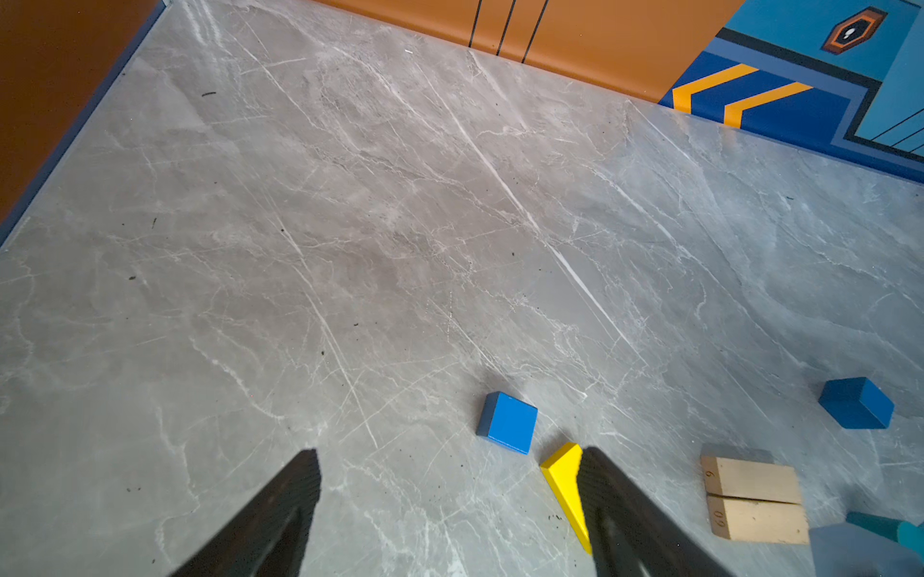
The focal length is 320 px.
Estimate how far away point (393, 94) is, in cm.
34.1
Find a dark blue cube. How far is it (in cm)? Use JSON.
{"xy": [508, 421], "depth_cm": 21.9}
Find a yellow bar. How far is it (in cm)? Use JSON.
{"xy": [561, 479], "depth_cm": 22.7}
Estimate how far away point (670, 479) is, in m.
0.26
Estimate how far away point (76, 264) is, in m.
0.23
